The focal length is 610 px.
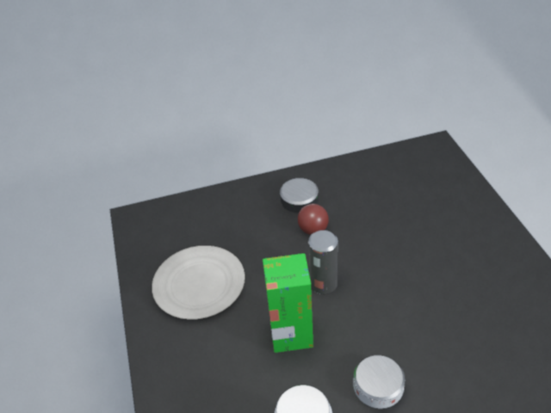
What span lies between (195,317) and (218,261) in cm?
14.7

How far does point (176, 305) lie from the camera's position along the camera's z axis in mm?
1174

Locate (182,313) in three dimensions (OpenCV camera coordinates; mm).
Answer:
(-176, 204, 1157)

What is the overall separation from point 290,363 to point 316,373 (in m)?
0.050

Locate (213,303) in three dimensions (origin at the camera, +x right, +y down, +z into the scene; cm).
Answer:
(-12.1, 18.8, 117.6)

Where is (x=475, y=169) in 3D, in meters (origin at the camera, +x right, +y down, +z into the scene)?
(0.469, -0.086, 1.411)

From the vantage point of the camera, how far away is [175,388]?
1.060 m

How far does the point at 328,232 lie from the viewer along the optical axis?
1.117m

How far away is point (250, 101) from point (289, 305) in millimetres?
1875

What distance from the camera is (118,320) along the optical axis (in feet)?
6.357

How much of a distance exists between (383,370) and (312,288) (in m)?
0.233

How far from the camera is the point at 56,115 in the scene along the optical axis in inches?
109.24

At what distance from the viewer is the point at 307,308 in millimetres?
1015

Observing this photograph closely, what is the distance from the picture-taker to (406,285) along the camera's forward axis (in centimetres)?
118.6

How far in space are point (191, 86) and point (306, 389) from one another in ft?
7.145

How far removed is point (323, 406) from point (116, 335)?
45.40 inches

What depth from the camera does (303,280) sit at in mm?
977

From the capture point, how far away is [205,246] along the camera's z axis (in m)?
1.274
